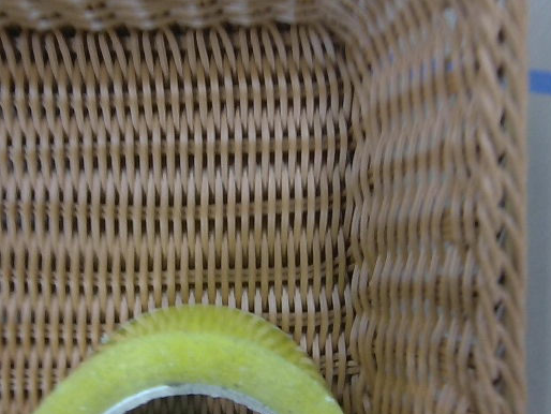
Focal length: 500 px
Q: depth of point (240,264)
Give it in centimetres.
A: 19.7 cm.
Q: depth of point (448,164)
Give it in centimetres.
A: 16.2 cm.
Q: depth of point (340,158)
Give it in centimetres.
A: 20.1 cm.
Q: depth of point (18,38)
Give it in centimetres.
A: 19.1 cm.
Q: depth of point (271,161)
Give it in centimetres.
A: 20.0 cm.
Q: depth of point (210,239)
Give it in centimetres.
A: 19.7 cm.
Q: Using depth, how far is point (210,239) from point (118,177)? Give it in centimetres.
A: 4.3 cm.
